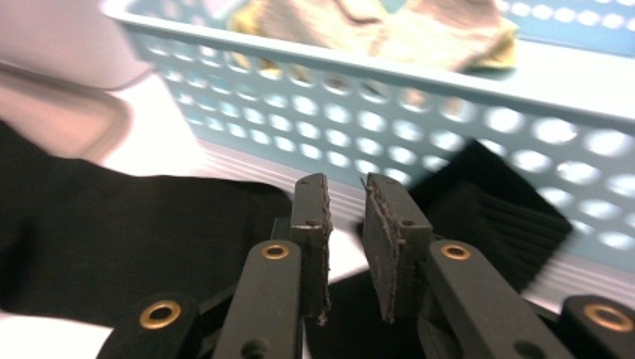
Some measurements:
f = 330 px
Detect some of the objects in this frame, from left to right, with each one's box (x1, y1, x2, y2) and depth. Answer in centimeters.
black cloth: [0, 121, 291, 326], 15.8 cm
light blue plastic basket: [105, 0, 635, 272], 13.8 cm
black cloth: [409, 141, 572, 292], 12.7 cm

